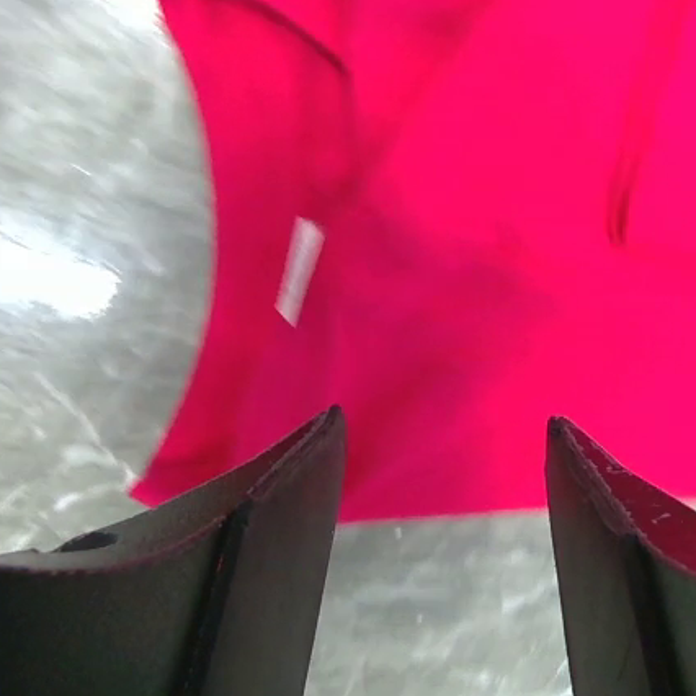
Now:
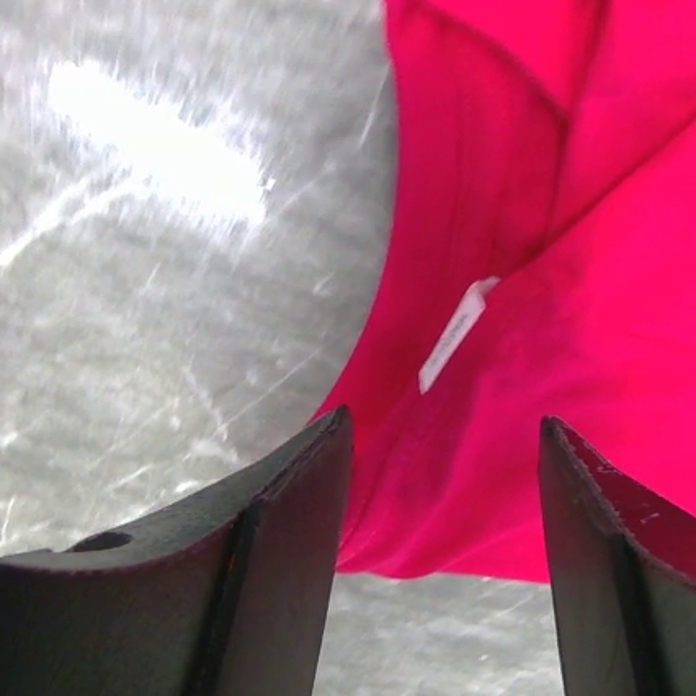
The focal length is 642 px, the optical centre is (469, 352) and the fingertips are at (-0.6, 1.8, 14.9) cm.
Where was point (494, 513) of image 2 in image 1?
[380, 448]
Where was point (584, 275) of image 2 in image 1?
[398, 203]
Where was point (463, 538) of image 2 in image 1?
[358, 483]
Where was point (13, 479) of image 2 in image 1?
out of view
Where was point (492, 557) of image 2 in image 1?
[391, 497]
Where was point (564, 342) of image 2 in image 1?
[398, 270]
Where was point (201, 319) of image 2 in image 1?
[43, 320]
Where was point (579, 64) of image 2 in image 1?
[338, 6]
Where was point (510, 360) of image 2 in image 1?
[354, 296]
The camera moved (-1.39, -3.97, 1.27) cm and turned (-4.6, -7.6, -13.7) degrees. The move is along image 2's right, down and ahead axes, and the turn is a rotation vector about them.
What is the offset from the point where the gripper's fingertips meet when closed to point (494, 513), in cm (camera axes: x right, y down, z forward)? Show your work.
Match in image 1: (380, 448)
Lens distortion: small
Corrected for the turn = (380, 448) rotated by (4.6, 7.6, 13.7) degrees = (452, 382)
Parallax in y = 382 − 513 = -131 px
Pixels from centre = 382 − 352 = 30 px
Depth = (focal length × move down − pixels from centre × move ahead) ÷ parallax = (642 × (-3.97) − 30 × 1.27) ÷ (-131) = (-2548.74 − 38.1) ÷ (-131) = -2586.84 ÷ (-131) = 19.7 cm
Right of the camera = (x − centre x) × depth ÷ focal length = (494 − 469) × 19.7 ÷ 642 = 0.8 cm
Down from the camera = (y − centre y) × depth ÷ focal length = (513 − 352) × 19.7 ÷ 642 = 4.9 cm
From the fingertips = (right, down, depth) − fingertips = (0.8, 4.9, 19.7) − (-0.6, 1.8, 14.9) = (1.4, 3.1, 4.8) cm
Would the fingertips close on that exact spot? no
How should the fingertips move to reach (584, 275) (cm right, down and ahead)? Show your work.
Match in image 1: (398, 203)
Lens distortion: small
Corrected for the turn = (398, 203) rotated by (4.6, 7.6, 13.7) degrees = (526, 146)
Parallax in y = 146 − 275 = -129 px
Pixels from centre = 146 − 352 = -206 px
Depth = (focal length × move down − pixels from centre × move ahead) ÷ parallax = (642 × (-3.97) − (-206) × 1.27) ÷ (-129) = (-2548.74 − (-261.62)) ÷ (-129) = -2287.12 ÷ (-129) = 17.7 cm
Right of the camera = (x − centre x) × depth ÷ focal length = (584 − 469) × 17.7 ÷ 642 = 3.2 cm
Down from the camera = (y − centre y) × depth ÷ focal length = (275 − 352) × 17.7 ÷ 642 = -2.1 cm
From the fingertips = (right, down, depth) − fingertips = (3.2, -2.1, 17.7) − (-0.6, 1.8, 14.9) = (3.8, -3.9, 2.8) cm
Would the fingertips close on that exact spot? no
